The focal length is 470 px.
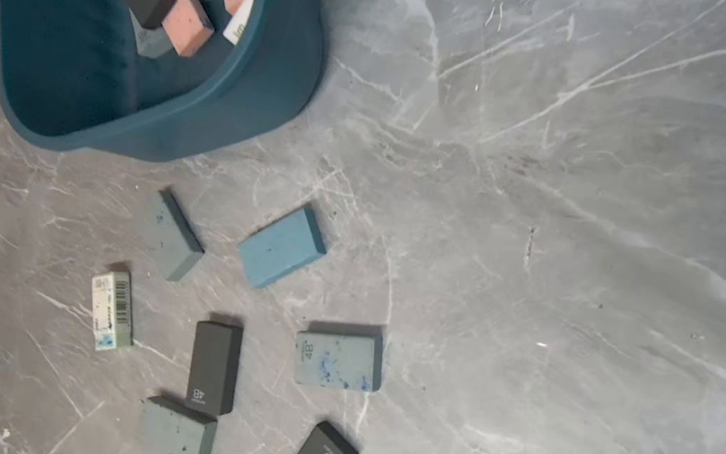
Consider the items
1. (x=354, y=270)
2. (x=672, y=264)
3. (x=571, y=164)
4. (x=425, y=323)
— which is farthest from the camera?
(x=354, y=270)

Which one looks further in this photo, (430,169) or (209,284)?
(209,284)

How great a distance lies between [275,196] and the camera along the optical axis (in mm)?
280

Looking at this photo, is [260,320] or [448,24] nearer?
[448,24]

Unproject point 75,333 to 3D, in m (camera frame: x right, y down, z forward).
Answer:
(-0.179, 0.066, 0.335)

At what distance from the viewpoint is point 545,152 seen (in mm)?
214

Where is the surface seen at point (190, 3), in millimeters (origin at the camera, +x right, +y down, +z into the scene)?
(-92, -114, 301)

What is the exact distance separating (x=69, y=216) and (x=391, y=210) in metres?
0.229

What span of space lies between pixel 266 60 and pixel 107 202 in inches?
6.70

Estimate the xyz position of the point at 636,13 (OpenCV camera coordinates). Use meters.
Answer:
(0.123, -0.089, 0.205)

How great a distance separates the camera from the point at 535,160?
216 millimetres

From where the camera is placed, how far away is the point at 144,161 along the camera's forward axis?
0.328 metres

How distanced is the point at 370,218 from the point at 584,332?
0.118 metres

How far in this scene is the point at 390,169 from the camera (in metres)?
0.250

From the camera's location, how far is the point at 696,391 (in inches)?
6.69

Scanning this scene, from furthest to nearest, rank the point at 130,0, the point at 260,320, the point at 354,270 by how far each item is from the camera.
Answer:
the point at 130,0
the point at 260,320
the point at 354,270

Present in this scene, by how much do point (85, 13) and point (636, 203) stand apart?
0.328 metres

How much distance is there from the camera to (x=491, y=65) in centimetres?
23.3

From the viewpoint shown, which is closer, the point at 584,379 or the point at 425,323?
the point at 584,379

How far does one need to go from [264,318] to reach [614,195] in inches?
7.50

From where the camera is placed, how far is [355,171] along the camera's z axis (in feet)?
0.850

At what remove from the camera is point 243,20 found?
0.280 metres

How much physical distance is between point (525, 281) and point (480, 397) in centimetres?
5.5
